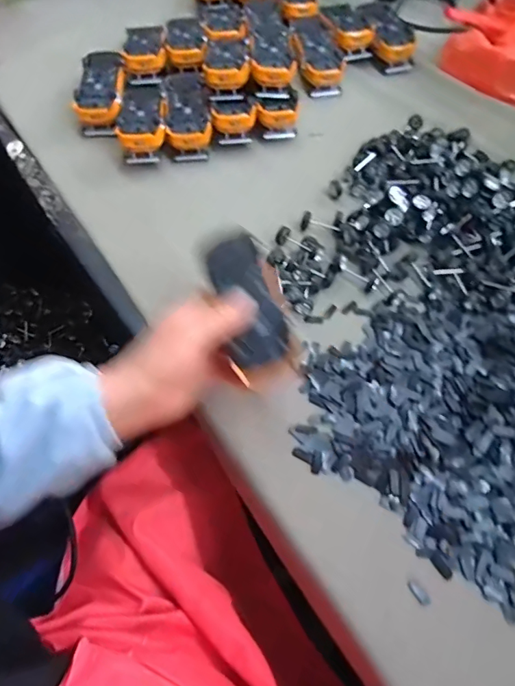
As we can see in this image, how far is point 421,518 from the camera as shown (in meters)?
0.388

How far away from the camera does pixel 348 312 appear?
19.01 inches

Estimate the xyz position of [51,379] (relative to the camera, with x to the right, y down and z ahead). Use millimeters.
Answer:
(-142, 25, 324)

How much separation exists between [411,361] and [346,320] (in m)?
0.076

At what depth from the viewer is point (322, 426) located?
42.1 cm

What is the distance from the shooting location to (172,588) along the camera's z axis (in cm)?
46.3

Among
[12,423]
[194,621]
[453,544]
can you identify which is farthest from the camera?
[194,621]

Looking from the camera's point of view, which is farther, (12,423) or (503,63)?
(503,63)

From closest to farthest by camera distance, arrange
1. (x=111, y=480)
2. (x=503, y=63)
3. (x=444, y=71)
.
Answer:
(x=111, y=480)
(x=503, y=63)
(x=444, y=71)

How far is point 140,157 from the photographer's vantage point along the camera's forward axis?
0.549 meters

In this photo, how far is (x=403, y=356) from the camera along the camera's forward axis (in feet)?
1.487

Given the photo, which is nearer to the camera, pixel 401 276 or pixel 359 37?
pixel 401 276

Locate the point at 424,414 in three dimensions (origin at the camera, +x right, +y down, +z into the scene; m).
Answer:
(0.151, 0.065, 0.423)

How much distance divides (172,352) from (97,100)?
1.285ft

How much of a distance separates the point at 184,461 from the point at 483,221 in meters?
0.435

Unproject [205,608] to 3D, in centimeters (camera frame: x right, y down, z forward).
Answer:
(-5.1, 25.9, 45.6)

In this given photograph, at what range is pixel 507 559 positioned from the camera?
37.6 centimetres

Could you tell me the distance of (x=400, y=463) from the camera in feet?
1.320

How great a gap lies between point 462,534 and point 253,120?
0.486 metres

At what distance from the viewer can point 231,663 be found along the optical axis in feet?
1.402

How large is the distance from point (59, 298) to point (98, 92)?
0.396 meters

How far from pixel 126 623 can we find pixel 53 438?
0.235 m
